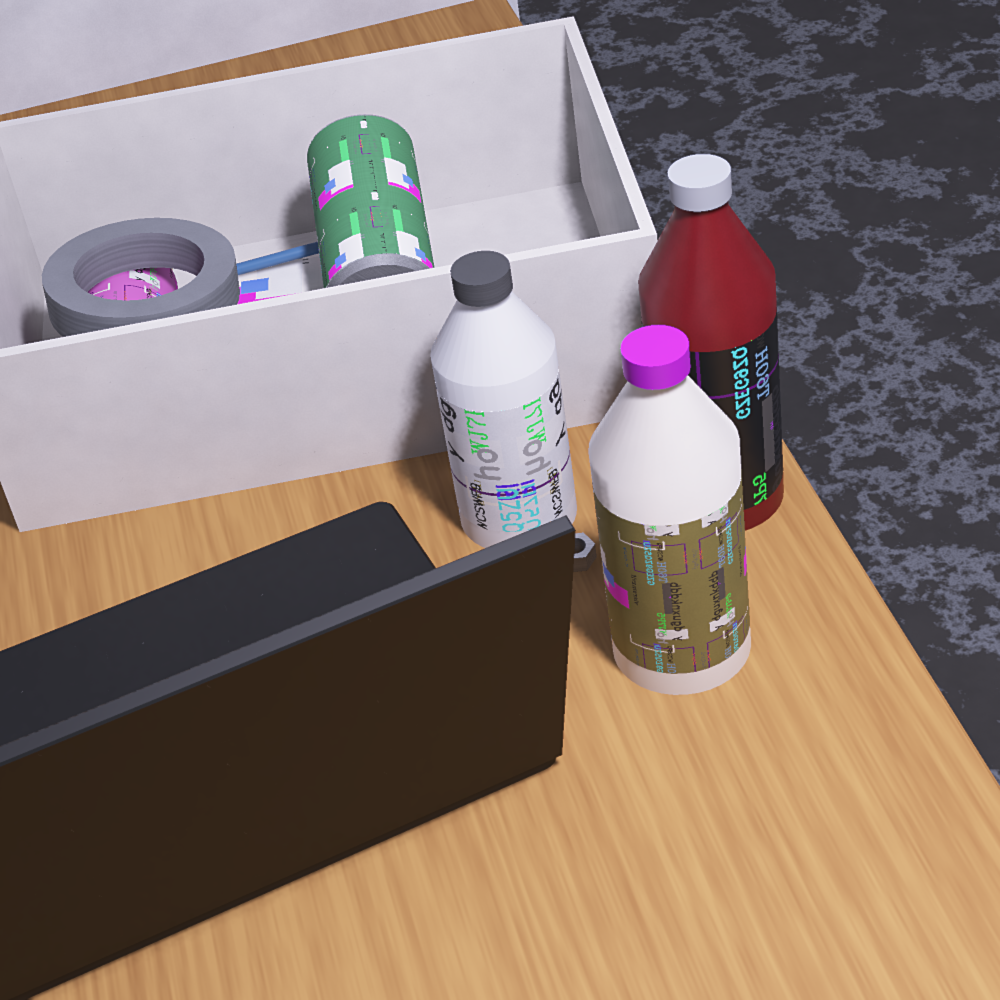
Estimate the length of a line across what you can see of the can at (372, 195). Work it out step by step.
Physical span ≈ 6.4 cm
Edges: (313, 206), (420, 187)
Span in the image = √((420 - 313)² + (206 - 187)²) = 109 px
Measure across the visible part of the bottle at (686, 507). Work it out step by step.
Physical span ≈ 6.8 cm
Edges: (596, 518), (742, 501)
Span in the image = √((742 - 596)² + (518 - 501)²) = 147 px
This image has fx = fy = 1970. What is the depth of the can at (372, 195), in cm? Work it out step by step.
Distance from the camera = focal length × physical span / span in the image = 1970 × 6.4 / 109 = 115.7 cm
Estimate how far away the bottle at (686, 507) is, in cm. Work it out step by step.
Distance from the camera = focal length × physical span / span in the image = 1970 × 6.8 / 147 = 91.1 cm
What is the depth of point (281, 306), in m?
1.051
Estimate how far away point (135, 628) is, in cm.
103.3
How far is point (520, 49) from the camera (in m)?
1.255
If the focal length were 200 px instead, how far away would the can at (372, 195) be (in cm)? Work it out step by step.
Distance from the camera = focal length × physical span / span in the image = 200 × 6.4 / 109 = 11.7 cm
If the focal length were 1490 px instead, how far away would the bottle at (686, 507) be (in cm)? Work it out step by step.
Distance from the camera = focal length × physical span / span in the image = 1490 × 6.8 / 147 = 68.9 cm
